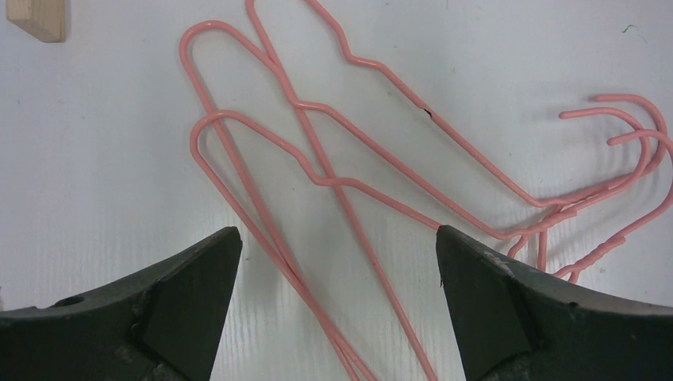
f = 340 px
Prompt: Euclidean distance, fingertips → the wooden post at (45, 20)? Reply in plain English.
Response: Straight-line range from the fingertips to the wooden post at (45, 20): 19.7 centimetres.

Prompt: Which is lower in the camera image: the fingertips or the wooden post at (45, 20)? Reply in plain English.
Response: In the camera image, the fingertips appear lower than the wooden post at (45, 20).

